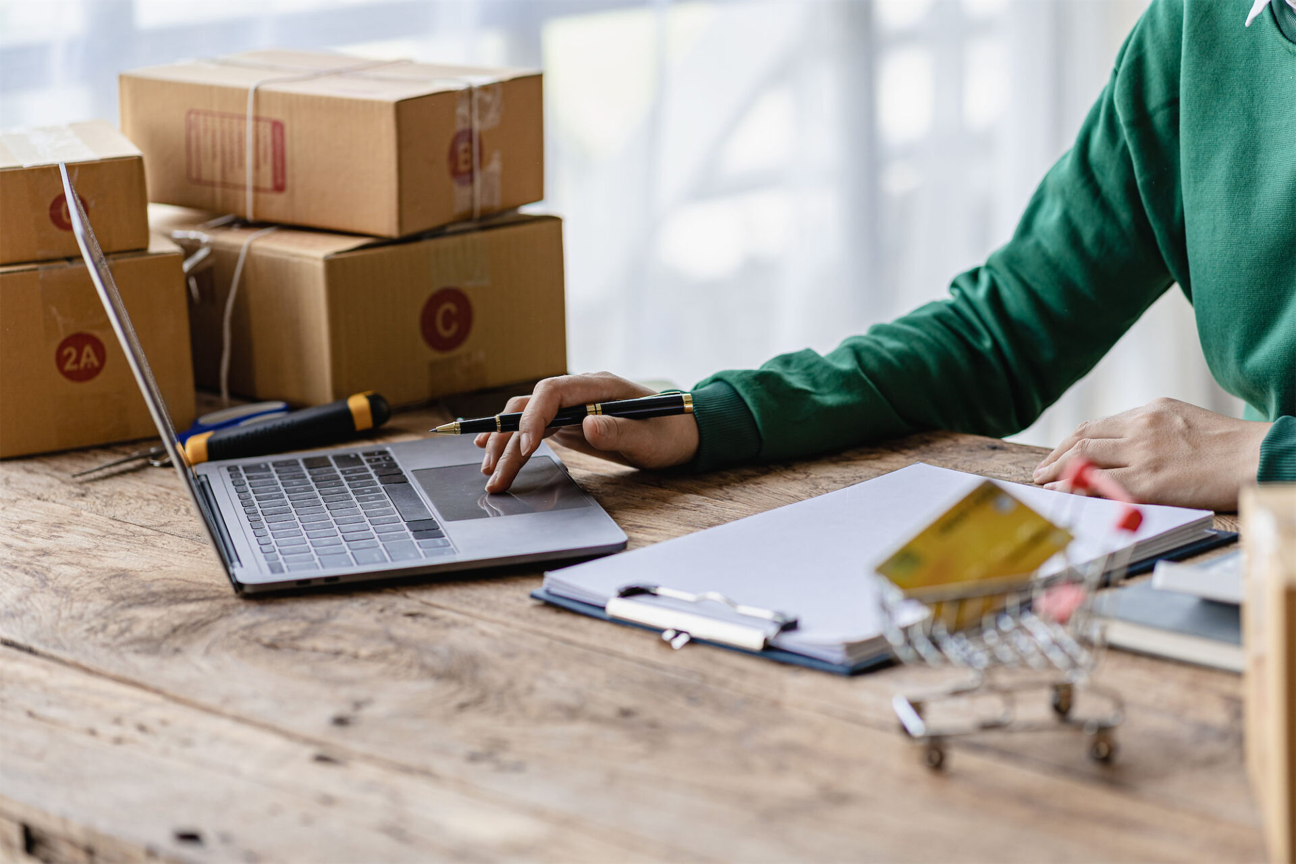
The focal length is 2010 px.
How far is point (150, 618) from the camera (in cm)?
96.6
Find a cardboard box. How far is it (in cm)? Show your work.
Location: (339, 140)
Edge pixels: (125, 128), (541, 148)
Size in the image = sqrt((541 - 125)^2 + (148 - 128)^2) = 416 px
Real size ≈ 27.3 cm
Distance = focal length * real size / size in the image = 2010 * 27.3 / 416 = 131.9 cm
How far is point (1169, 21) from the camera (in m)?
1.239
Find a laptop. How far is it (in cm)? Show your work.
Location: (362, 494)
Edge pixels: (144, 400), (622, 548)
Size in the image = sqrt((622 - 144)^2 + (548 - 400)^2) = 500 px
Real size ≈ 26.6 cm
Distance = focal length * real size / size in the image = 2010 * 26.6 / 500 = 106.9 cm
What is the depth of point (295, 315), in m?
1.290
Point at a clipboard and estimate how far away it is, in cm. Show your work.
Location: (770, 617)
Edge pixels: (532, 596), (1236, 534)
Size in the image = sqrt((1236 - 532)^2 + (596 - 534)^2) = 707 px
Real size ≈ 32.7 cm
Distance = focal length * real size / size in the image = 2010 * 32.7 / 707 = 93.0 cm
